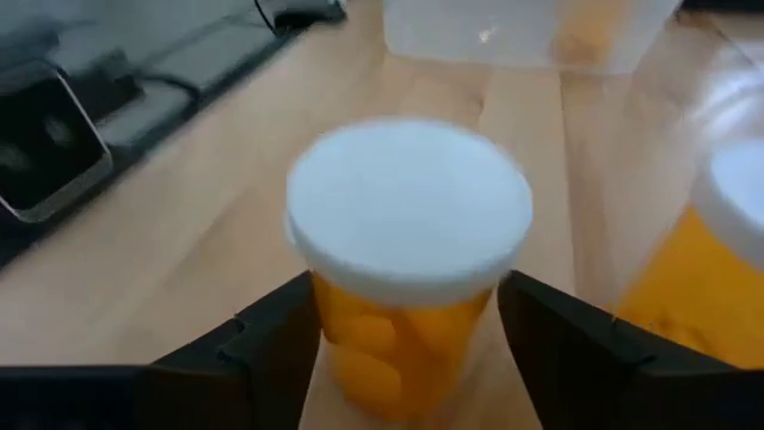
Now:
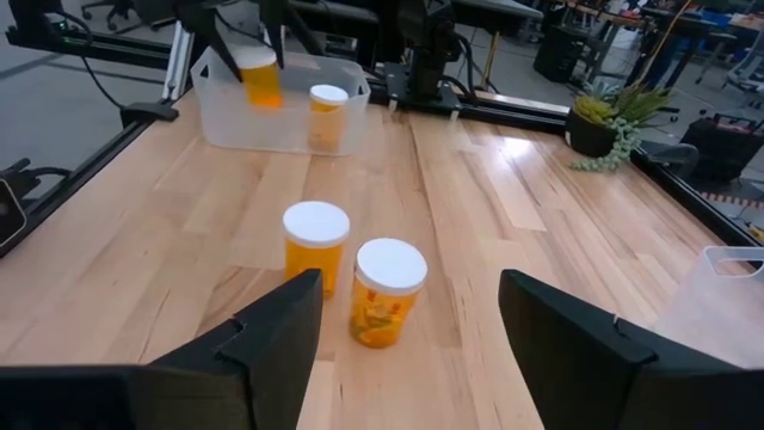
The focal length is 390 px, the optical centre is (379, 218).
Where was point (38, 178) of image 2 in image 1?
[141, 87]
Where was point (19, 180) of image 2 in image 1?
[108, 89]
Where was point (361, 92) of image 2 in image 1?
out of view
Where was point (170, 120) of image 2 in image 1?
[333, 22]
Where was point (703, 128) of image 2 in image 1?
out of view
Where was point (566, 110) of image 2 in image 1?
out of view
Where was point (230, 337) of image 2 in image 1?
on the gripper
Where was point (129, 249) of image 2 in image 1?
[261, 223]
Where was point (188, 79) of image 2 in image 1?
out of view
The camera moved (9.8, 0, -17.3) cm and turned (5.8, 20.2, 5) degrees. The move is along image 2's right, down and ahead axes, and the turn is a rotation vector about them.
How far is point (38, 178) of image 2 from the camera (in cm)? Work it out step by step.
Match in image 1: (141, 87)
Lens distortion: small
Without the rotation = (141, 87) rotated by (-5.8, -20.2, -5) degrees = (-113, 125)
Disparity in x = -113 - 38 = -151 px
Pixels from centre = -113 - 379 = -492 px
Depth = (focal length * move right - pixels from centre * move ahead) / disparity = (390 * 9.8 - (-492) * (-17.3)) / (-151) = (3822 - 8511.6) / (-151) = -4689.6 / (-151) = 31.1 cm
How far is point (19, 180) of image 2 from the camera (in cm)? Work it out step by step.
Match in image 1: (108, 89)
Lens distortion: small
Without the rotation = (108, 89) rotated by (-5.8, -20.2, -5) degrees = (-176, 127)
Disparity in x = -176 - 19 = -195 px
Pixels from centre = -176 - 379 = -555 px
Depth = (focal length * move right - pixels from centre * move ahead) / disparity = (390 * 9.8 - (-555) * (-17.3)) / (-195) = (3822 - 9601.5) / (-195) = -5779.5 / (-195) = 29.6 cm
